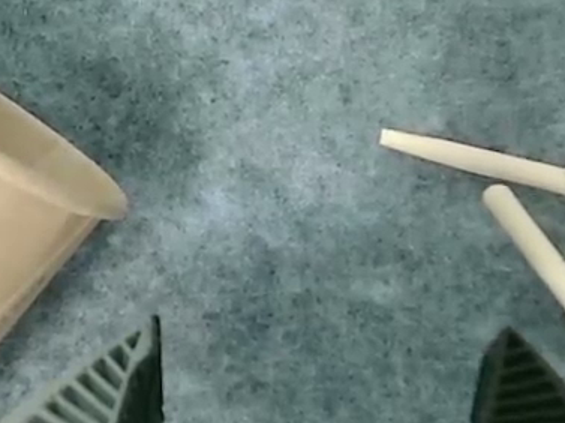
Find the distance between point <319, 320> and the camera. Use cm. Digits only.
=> 15.3
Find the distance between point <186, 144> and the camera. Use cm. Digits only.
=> 16.2
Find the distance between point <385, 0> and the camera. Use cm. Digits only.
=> 16.9
